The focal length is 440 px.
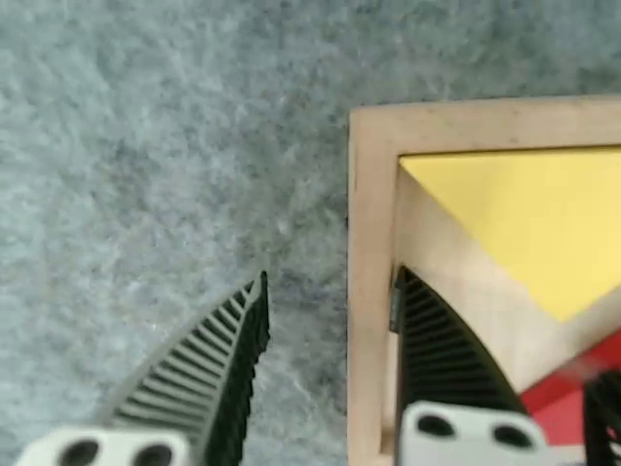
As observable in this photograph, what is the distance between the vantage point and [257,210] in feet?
0.361

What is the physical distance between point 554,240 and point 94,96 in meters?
0.117

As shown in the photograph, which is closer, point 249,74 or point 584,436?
point 249,74

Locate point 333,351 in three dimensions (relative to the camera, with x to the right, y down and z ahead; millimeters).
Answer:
(7, 35, 130)

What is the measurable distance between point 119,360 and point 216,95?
8.2 centimetres

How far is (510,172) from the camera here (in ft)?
0.341

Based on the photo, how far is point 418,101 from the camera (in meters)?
0.100

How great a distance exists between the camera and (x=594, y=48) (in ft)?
0.317

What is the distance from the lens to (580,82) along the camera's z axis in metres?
0.100

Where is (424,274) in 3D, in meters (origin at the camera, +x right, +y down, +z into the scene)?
(0.032, 0.012, 0.123)

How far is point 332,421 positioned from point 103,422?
84mm

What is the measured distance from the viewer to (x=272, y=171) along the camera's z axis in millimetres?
106

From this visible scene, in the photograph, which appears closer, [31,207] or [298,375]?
[31,207]

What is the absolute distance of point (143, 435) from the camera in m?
0.070

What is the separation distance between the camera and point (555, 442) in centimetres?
14.7

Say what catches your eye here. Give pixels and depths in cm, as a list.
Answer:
- wooden tray (369,223): 10.8 cm
- yellow triangle (525,204): 10.9 cm
- grey mat (146,145): 10.2 cm

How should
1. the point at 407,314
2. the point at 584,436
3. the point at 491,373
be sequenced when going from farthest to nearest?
1. the point at 584,436
2. the point at 407,314
3. the point at 491,373
